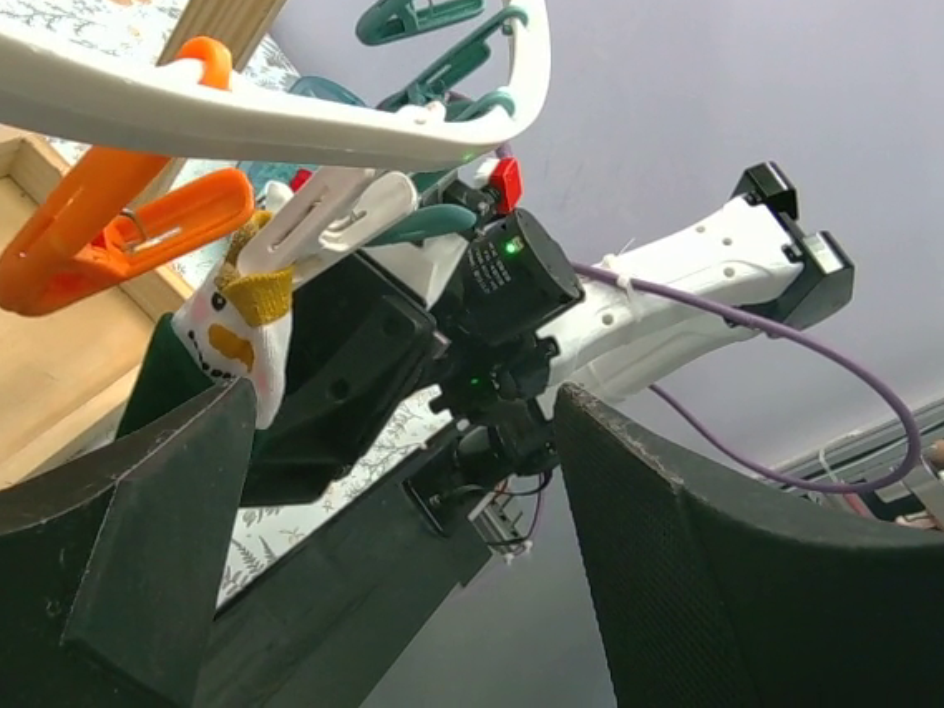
After turning this image a quarter turn clockwise, is the teal clip seen at 438,15 below or above the sock seen at 236,322? Answer: below
Is the gripper's horizontal pixel coordinate larger or smaller than the sock seen at 236,322's, when x is measured from the right edge of the camera image? Answer: smaller
